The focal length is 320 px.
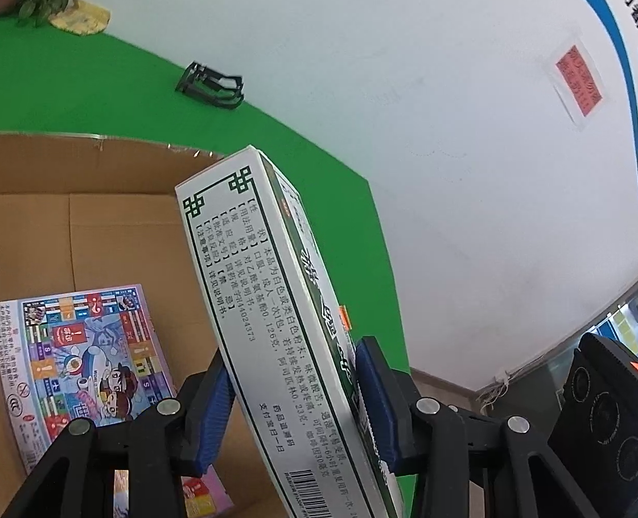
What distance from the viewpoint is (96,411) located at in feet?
0.493

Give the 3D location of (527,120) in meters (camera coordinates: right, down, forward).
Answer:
(0.639, -0.416, 0.739)

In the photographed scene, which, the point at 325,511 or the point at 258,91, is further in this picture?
the point at 258,91

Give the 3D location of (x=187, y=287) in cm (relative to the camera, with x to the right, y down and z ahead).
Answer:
(-12.8, 2.8, 29.0)

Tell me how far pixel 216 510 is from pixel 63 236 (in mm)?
268

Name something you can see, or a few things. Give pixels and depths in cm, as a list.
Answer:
- black clip (211,84): 58.2 cm
- colourful printed sheet (92,359): 16.8 cm
- open cardboard box (41,143): 18.6 cm

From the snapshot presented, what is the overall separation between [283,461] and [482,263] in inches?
49.06

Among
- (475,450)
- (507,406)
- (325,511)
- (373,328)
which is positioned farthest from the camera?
(507,406)

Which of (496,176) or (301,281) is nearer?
(301,281)

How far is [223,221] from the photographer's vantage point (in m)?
0.108

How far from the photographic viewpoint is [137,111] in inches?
16.41

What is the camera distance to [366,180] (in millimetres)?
877

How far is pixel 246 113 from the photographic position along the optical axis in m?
0.655

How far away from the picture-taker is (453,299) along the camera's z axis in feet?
4.233

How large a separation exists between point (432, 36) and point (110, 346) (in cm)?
84.3

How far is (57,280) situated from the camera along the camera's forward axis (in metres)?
0.201

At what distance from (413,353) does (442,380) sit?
0.536 meters

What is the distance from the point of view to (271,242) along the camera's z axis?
0.342 feet
